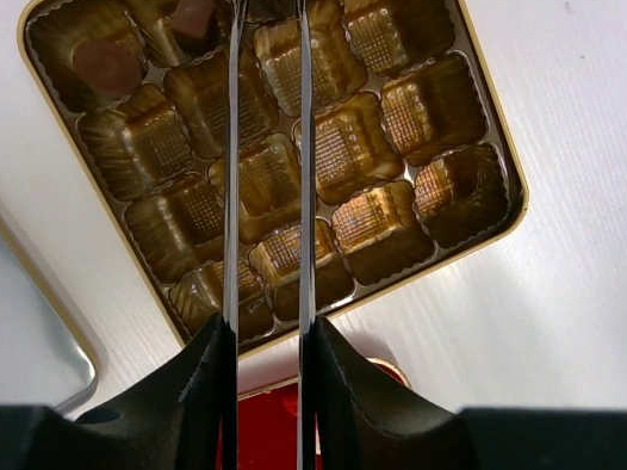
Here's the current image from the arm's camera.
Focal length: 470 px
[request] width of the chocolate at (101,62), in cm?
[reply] 3.2cm
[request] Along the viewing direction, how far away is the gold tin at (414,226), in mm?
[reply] 250mm
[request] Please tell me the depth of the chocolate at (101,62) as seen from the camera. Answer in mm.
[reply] 220mm
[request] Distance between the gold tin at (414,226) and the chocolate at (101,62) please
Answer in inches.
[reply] 6.9in
